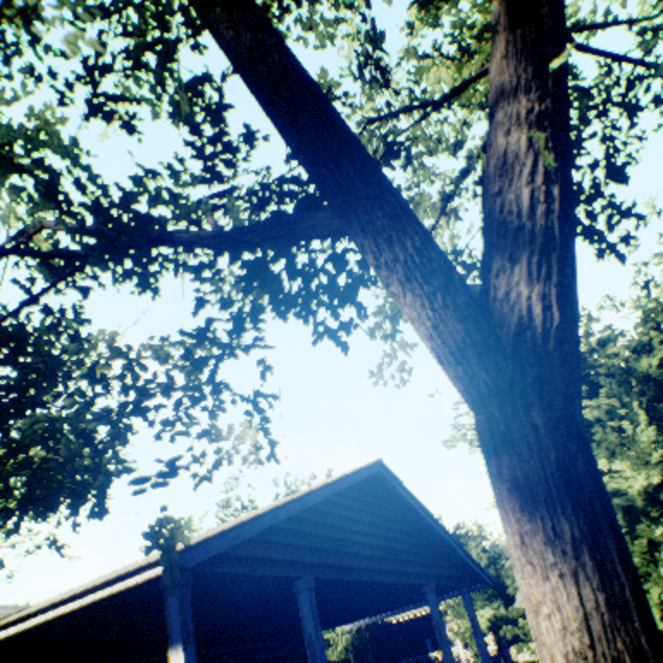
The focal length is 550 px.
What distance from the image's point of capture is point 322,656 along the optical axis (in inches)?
277

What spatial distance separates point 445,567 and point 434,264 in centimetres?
1314

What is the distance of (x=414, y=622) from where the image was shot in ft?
122

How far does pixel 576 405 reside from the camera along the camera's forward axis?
1045 millimetres

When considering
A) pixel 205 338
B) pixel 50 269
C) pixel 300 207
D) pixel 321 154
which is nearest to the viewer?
pixel 321 154

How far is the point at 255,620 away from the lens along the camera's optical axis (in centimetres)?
1015

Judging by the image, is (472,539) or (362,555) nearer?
(362,555)

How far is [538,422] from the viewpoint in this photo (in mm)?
994

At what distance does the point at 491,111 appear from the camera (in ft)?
4.75

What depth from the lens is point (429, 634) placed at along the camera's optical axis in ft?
126

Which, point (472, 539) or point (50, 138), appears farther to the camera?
point (472, 539)

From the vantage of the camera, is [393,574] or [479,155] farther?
[393,574]

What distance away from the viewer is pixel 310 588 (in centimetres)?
756

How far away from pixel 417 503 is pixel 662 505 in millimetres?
6782

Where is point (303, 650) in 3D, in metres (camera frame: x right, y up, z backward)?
(-0.77, -9.02, -14.42)

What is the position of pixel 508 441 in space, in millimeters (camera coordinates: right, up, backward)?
(338, -213, -1011)

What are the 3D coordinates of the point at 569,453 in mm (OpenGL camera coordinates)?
(434, -225, -961)

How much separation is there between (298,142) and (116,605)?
6.80 metres

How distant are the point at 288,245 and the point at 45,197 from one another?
62 centimetres

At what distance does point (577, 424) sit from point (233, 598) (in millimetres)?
7903

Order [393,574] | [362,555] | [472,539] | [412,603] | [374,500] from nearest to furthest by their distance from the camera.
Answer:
[362,555]
[393,574]
[374,500]
[412,603]
[472,539]

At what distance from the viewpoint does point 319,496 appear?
8003 millimetres

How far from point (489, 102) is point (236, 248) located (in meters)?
0.77
